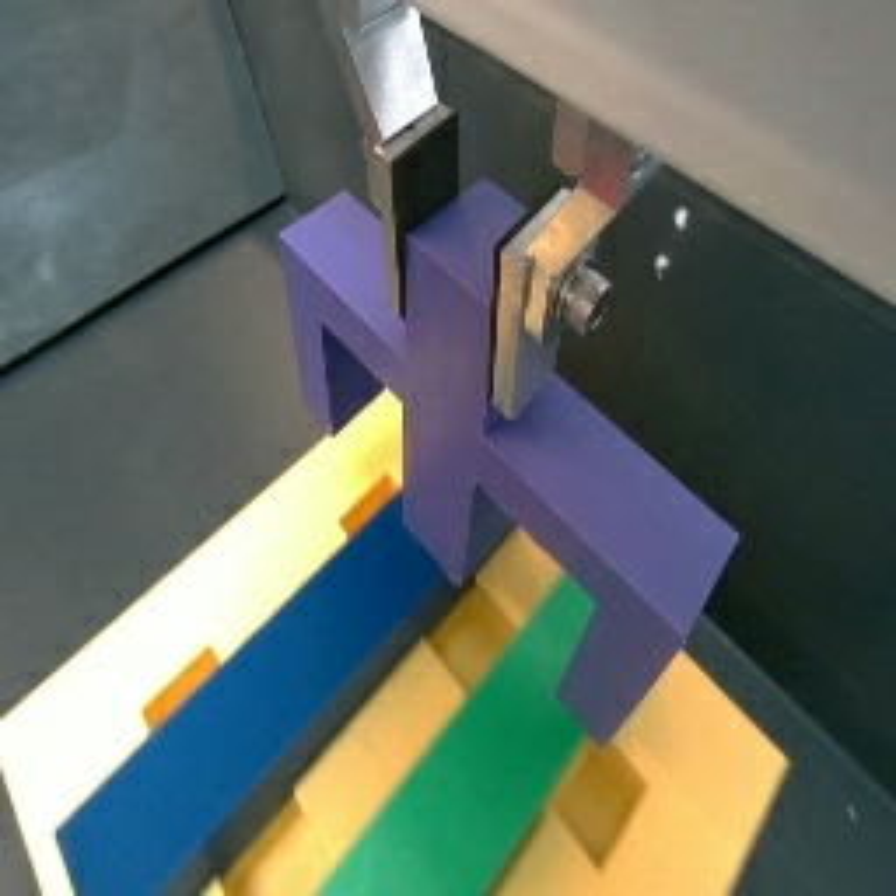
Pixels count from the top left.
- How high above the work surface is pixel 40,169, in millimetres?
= 60
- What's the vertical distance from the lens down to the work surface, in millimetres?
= 284
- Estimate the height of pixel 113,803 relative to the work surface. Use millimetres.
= 81
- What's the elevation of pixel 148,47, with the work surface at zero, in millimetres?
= 87
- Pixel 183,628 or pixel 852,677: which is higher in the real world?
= pixel 183,628
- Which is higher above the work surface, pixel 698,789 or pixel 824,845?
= pixel 698,789
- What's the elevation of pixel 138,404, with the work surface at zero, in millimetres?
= 0
